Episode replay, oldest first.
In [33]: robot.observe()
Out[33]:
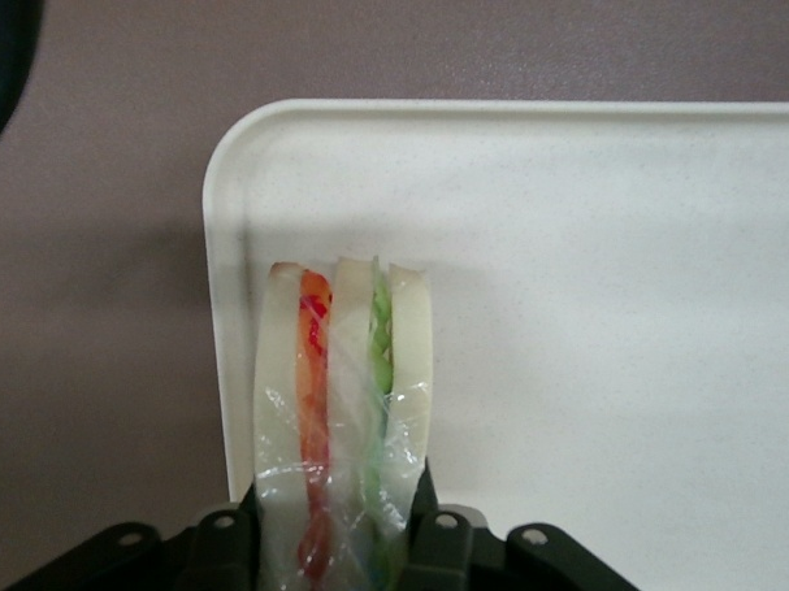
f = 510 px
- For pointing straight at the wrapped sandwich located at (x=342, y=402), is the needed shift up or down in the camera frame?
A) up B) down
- A)
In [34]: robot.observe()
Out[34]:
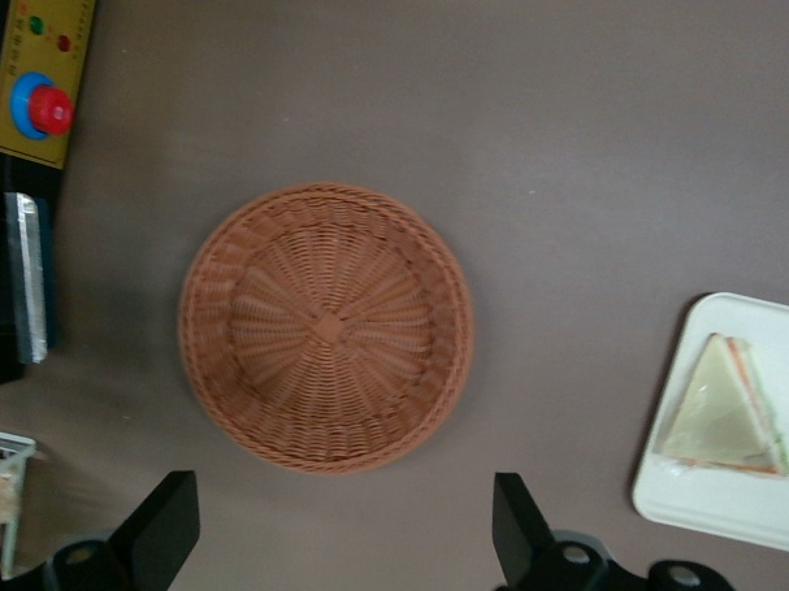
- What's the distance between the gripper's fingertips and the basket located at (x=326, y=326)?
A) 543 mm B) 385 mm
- B)
